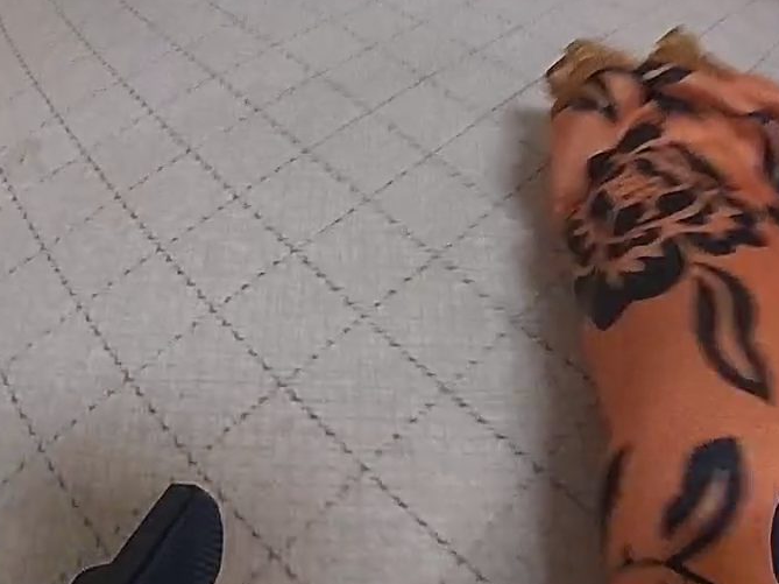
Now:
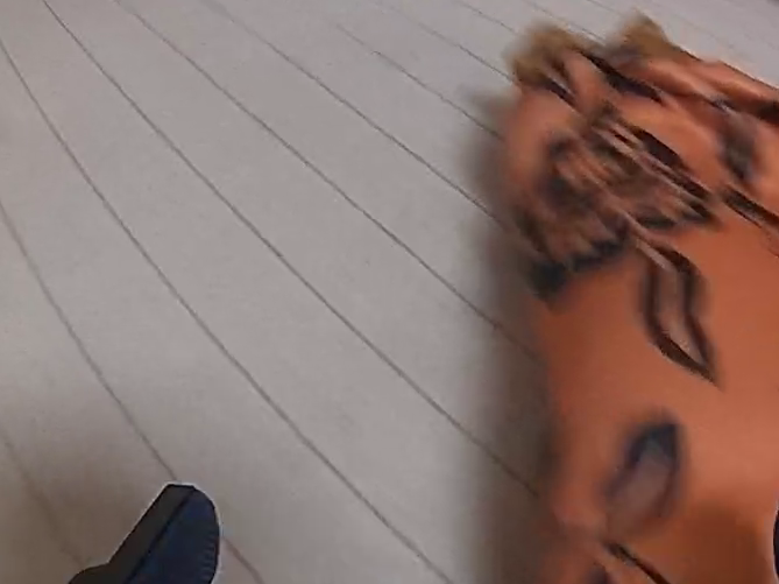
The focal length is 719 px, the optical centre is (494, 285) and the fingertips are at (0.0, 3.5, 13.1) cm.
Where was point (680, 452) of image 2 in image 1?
[740, 472]
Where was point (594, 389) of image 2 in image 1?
[652, 411]
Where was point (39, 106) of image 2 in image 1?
[67, 129]
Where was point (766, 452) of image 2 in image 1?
out of view
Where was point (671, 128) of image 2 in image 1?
[711, 144]
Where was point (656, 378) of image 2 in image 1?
[712, 399]
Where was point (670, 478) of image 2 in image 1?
[731, 498]
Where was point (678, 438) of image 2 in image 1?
[737, 458]
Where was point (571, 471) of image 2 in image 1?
[632, 492]
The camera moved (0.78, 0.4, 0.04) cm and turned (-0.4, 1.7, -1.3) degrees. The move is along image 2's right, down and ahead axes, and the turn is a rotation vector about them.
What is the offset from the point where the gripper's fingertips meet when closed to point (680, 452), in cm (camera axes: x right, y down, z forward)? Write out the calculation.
Match in image 1: (740, 472)
Lens distortion: too large to triangulate
Estimated depth ~ 14.4 cm
Right of the camera ~ 3.9 cm
Down from the camera ~ 3.5 cm
Offset = (right, down, depth) - fingertips = (3.9, 3.5, 14.4) - (0.0, 3.5, 13.1) = (3.9, 0.0, 1.3) cm
Between the fingers? maybe
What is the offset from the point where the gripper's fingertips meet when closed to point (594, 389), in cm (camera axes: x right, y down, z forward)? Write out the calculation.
Match in image 1: (652, 411)
Lens distortion: too large to triangulate
Estimated depth ~ 16.4 cm
Right of the camera = (x - centre x) * depth / focal length = (594 - 494) * 16.4 / 719 = 2.3 cm
Down from the camera = (y - centre y) * depth / focal length = (389 - 285) * 16.4 / 719 = 2.4 cm
Offset = (right, down, depth) - fingertips = (2.3, 2.4, 16.4) - (0.0, 3.5, 13.1) = (2.3, -1.1, 3.3) cm
Between the fingers? no
